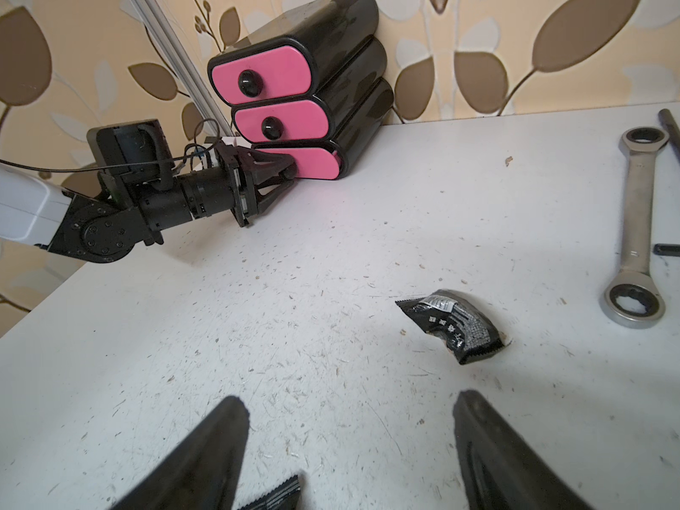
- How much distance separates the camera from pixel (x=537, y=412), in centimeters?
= 19.0
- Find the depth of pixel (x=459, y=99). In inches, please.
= 17.5
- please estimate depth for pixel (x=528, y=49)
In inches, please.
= 14.3
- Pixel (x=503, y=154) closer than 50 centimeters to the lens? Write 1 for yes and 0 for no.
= 1
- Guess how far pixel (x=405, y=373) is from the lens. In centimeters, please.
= 23.4
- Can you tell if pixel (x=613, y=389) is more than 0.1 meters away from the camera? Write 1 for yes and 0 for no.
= 1
